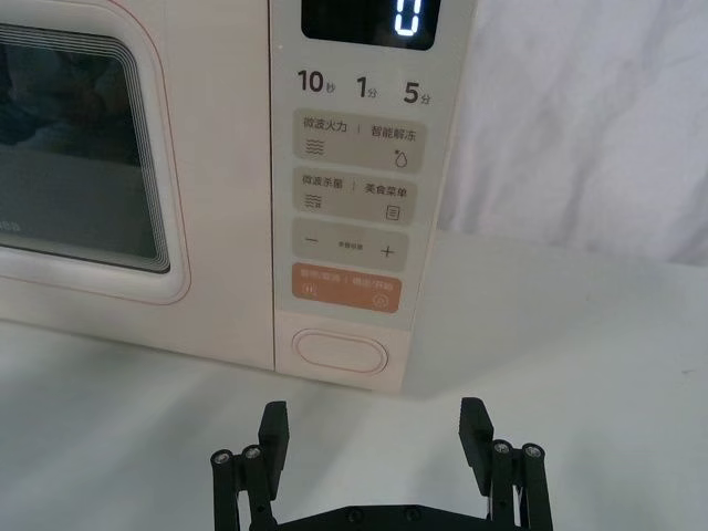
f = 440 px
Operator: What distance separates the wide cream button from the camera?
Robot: 10.3 inches.
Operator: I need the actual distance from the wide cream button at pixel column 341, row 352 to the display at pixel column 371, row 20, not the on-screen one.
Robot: 6.8 inches.
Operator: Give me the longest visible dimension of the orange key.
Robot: 2.3 inches.
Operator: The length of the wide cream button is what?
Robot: 2.2 inches.
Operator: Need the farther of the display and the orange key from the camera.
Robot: The orange key.
